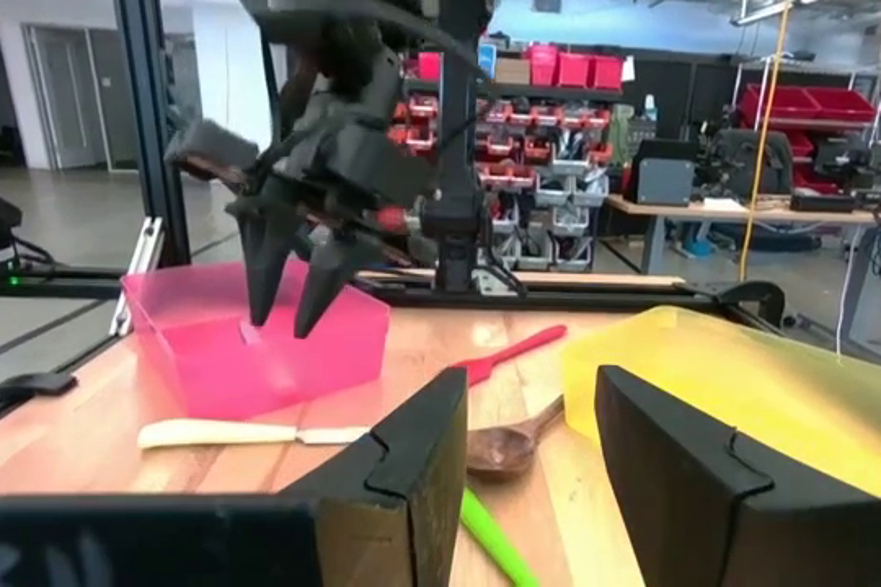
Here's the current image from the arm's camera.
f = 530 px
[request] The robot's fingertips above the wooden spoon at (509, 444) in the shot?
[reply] Yes
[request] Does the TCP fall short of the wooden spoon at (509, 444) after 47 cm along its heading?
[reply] No
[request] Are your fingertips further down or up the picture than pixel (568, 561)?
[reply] Up
